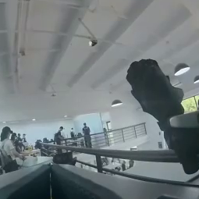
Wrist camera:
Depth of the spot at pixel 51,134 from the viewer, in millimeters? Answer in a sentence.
The spot at pixel 51,134 is at a depth of 5220 mm.
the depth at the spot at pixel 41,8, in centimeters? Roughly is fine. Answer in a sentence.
In this image, the depth of the spot at pixel 41,8 is roughly 166 cm.
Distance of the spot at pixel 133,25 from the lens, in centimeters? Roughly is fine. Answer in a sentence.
In camera coordinates, the spot at pixel 133,25 has a depth of 305 cm.
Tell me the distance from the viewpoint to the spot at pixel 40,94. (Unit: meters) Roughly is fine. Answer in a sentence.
Measured from the camera, the spot at pixel 40,94 is 4.72 m away.
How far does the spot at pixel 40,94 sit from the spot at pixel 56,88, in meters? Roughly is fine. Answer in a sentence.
The direct distance between the spot at pixel 56,88 and the spot at pixel 40,94 works out to 0.82 m.
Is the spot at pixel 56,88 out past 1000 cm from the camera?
no
